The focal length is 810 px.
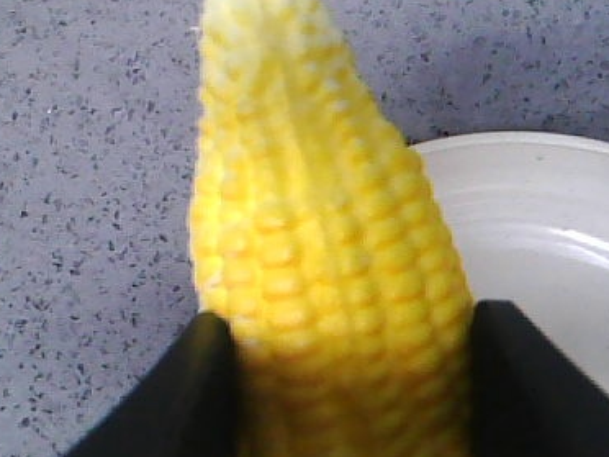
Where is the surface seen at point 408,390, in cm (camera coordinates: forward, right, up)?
(10.6, 1.3, -2.1)

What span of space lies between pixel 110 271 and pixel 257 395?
0.16 metres

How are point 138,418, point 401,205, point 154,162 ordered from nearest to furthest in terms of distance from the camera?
point 138,418
point 401,205
point 154,162

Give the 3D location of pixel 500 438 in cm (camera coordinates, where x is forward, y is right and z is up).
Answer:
(10.3, 2.4, -2.6)

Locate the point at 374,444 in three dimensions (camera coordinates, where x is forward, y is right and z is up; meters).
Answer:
(0.106, 0.009, -0.027)

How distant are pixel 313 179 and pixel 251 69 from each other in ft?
0.05

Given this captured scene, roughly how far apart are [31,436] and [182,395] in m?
0.19

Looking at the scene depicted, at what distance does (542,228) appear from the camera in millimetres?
225

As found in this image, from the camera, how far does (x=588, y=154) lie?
21.2cm

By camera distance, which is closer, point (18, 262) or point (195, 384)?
point (195, 384)

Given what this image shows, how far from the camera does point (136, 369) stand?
259mm

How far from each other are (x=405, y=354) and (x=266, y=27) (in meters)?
0.05

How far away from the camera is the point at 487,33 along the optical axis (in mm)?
249

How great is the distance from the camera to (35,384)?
0.871 ft

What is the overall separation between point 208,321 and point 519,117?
0.528ft

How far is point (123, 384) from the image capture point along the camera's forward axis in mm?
260

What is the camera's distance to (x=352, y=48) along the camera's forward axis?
0.26 m

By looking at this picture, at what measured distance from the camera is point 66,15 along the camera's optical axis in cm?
28.1

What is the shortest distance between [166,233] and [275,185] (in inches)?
6.36

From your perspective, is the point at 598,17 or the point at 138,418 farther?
the point at 598,17

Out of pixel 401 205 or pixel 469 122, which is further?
pixel 469 122

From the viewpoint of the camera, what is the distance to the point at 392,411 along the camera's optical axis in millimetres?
106

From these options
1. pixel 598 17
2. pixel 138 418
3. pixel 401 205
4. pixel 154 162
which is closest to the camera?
pixel 138 418
